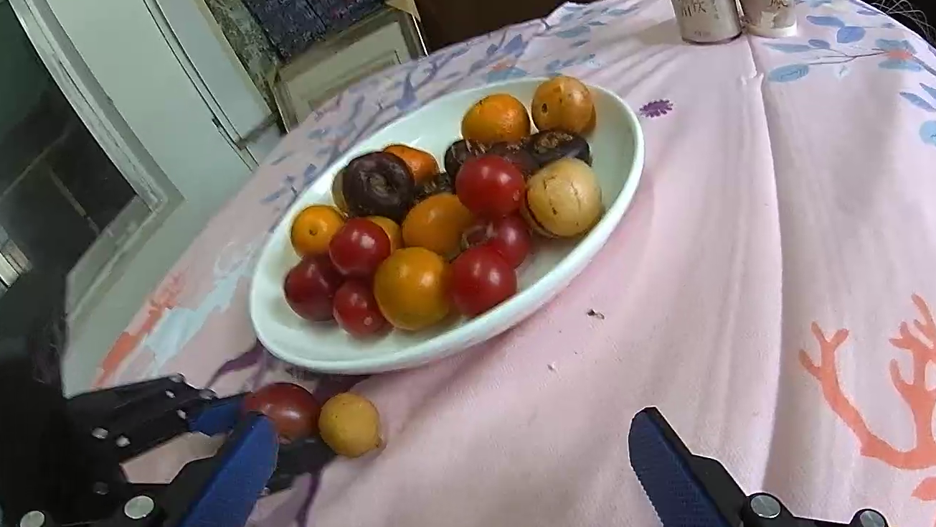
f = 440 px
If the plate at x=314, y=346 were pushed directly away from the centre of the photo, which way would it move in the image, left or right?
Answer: Left
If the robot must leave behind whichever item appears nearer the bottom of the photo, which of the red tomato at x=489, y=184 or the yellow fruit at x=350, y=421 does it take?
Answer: The red tomato
